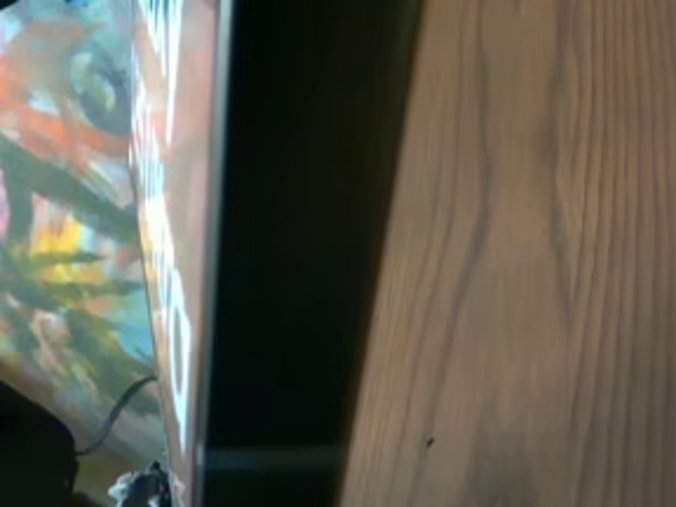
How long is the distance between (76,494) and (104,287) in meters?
0.920

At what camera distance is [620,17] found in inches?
18.85

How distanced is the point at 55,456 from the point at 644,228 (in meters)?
0.298

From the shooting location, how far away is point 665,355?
1.055 ft

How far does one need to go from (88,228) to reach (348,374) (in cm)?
116.0

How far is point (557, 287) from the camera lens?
15.09 inches

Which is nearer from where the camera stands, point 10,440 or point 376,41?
point 376,41

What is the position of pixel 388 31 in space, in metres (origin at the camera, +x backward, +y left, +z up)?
(-0.041, -0.002, 0.012)

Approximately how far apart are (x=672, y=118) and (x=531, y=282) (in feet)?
0.329

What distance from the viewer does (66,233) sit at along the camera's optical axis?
116.5 centimetres

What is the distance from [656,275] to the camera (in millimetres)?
348

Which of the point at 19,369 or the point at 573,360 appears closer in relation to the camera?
the point at 573,360

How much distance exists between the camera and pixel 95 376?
4.985ft

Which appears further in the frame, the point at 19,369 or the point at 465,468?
the point at 19,369

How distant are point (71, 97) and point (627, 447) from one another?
32.36 inches

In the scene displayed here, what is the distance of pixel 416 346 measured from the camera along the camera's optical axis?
42.9 cm

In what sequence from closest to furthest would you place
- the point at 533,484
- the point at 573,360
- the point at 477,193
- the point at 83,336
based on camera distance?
the point at 533,484, the point at 573,360, the point at 477,193, the point at 83,336

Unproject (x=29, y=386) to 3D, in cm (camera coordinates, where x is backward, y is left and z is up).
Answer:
(-162.5, 69.4, -30.2)

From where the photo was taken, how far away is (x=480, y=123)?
0.520 meters

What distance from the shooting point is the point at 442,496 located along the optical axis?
13.91 inches

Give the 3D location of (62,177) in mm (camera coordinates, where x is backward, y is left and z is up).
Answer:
(-1062, 402, 112)

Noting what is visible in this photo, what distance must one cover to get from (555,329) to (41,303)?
3.860 ft

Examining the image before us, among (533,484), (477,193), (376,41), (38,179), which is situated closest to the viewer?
(376,41)
